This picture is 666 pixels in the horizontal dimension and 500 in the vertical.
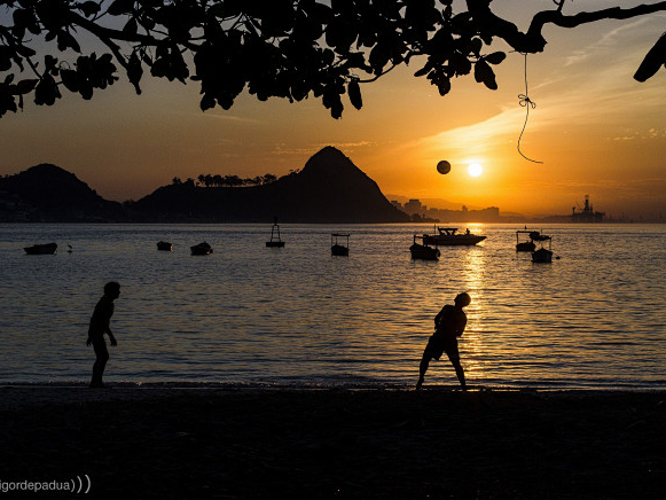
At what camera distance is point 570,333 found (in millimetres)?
30225

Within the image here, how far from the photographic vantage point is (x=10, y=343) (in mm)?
26780

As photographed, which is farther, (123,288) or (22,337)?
(123,288)

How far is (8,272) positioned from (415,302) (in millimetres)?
49313

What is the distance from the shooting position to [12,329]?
3113cm

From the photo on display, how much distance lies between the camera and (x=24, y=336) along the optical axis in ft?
94.6

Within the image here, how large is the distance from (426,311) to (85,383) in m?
26.2

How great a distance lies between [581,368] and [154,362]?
1335 centimetres

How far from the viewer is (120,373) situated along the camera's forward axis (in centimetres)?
2050

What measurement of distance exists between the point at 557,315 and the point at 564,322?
10.8 ft

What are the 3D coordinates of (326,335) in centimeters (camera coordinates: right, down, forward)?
(-29, 362, 2988)

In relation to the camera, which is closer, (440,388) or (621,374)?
(440,388)

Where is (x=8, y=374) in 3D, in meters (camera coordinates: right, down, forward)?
(-9.37, 3.59, 20.38)

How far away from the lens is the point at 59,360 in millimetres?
22865

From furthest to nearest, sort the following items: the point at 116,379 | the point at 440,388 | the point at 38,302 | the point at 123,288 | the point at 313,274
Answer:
1. the point at 313,274
2. the point at 123,288
3. the point at 38,302
4. the point at 116,379
5. the point at 440,388

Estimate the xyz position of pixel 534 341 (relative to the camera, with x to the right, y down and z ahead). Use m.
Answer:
(7.91, 3.58, 27.62)

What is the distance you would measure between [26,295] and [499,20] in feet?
163

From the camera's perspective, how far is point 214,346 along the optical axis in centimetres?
2635

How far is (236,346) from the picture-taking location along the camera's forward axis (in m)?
26.4

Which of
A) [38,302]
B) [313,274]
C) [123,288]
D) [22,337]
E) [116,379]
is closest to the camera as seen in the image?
[116,379]

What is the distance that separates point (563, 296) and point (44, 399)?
143 ft

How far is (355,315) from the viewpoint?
37997mm

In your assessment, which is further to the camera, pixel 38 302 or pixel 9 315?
pixel 38 302
